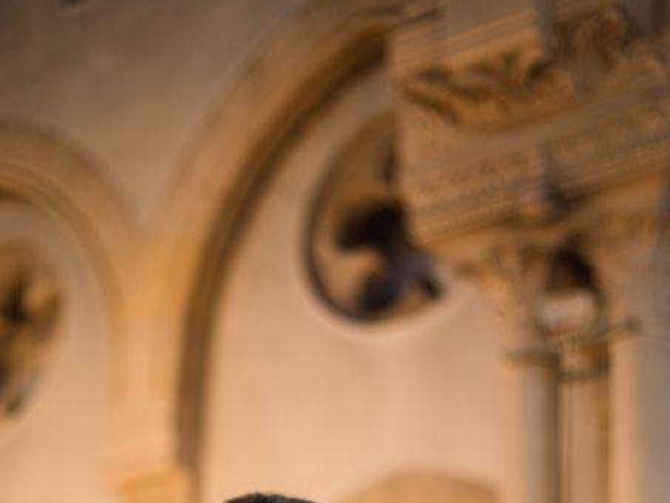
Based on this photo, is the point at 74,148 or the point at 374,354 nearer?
the point at 374,354

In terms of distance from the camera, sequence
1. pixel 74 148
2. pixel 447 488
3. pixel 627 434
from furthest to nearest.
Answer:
pixel 74 148
pixel 447 488
pixel 627 434

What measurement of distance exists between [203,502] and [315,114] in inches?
92.1

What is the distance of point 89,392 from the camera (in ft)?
39.3

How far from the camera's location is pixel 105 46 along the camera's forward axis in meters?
12.5

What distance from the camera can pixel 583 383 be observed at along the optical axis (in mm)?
8944

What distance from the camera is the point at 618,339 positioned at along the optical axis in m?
8.22

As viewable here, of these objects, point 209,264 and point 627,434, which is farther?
point 209,264

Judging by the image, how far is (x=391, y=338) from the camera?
34.2ft

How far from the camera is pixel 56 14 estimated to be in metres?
12.9

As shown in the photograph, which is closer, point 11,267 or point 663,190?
point 663,190

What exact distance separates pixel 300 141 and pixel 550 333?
3.23 meters

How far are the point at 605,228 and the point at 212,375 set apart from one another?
3691 millimetres

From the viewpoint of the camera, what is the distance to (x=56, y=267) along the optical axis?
41.1 feet

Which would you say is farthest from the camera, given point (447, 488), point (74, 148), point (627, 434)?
point (74, 148)

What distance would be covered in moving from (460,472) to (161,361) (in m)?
2.27

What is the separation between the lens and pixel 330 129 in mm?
11301

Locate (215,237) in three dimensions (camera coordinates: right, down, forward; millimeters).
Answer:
(-705, -83, 11474)

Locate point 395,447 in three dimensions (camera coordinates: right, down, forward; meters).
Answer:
(0.32, 1.03, 10.25)

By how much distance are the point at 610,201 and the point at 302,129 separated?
347 centimetres

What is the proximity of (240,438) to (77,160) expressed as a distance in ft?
7.66

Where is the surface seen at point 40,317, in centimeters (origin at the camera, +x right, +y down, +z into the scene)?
(-193, 43, 1277)

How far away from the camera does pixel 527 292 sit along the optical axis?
853 centimetres
